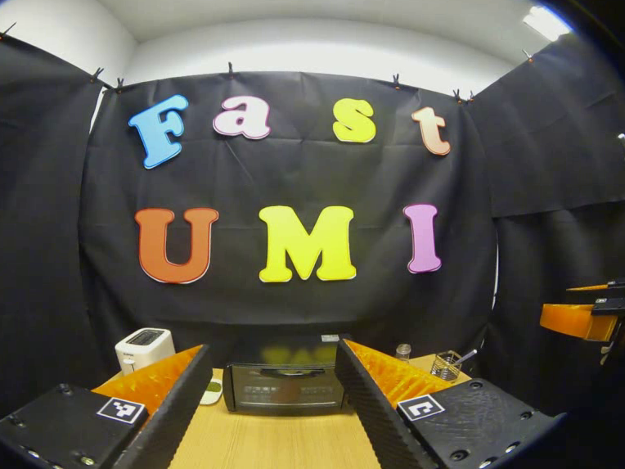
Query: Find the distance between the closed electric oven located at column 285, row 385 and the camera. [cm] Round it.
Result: It's about 49 centimeters away.
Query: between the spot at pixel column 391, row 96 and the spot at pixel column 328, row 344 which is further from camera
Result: The spot at pixel column 391, row 96 is further away.
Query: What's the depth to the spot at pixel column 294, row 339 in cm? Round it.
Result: Around 64 centimeters.
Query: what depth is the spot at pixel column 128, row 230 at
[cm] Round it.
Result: Roughly 76 centimeters from the viewpoint.
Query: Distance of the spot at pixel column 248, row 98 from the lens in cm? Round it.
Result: About 89 centimeters.
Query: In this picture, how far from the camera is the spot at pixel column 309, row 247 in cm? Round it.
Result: It's roughly 88 centimeters from the lens.
